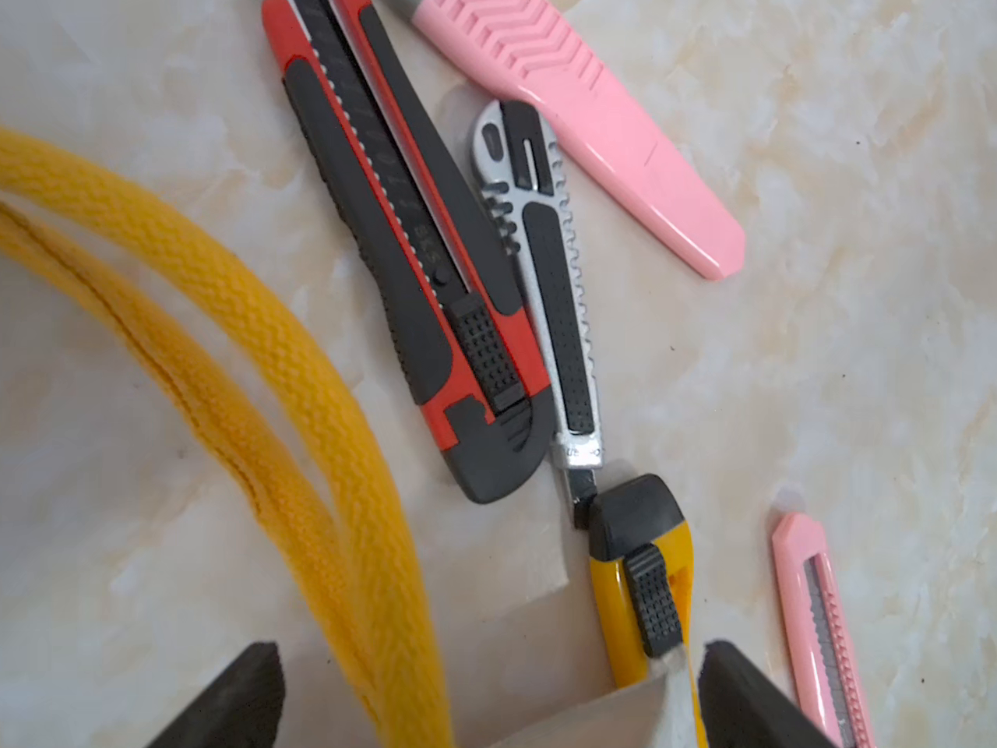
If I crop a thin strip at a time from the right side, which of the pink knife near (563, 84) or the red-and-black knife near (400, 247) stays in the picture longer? the red-and-black knife
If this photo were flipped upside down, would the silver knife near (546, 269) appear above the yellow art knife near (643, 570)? no
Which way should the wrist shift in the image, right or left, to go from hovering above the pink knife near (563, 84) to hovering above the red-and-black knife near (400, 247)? left
